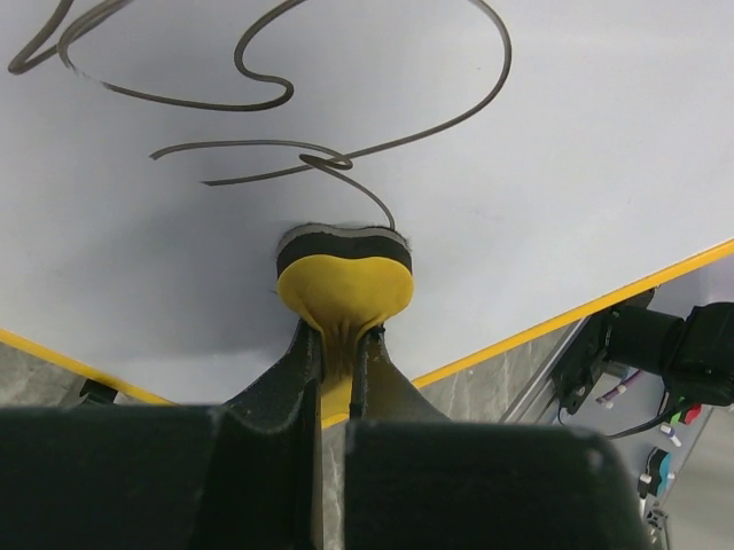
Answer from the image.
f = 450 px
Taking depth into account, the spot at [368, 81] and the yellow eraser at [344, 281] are 5.0 cm apart.
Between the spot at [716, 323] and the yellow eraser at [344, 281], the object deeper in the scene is the spot at [716, 323].
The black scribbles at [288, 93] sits 10.1 cm from the camera.
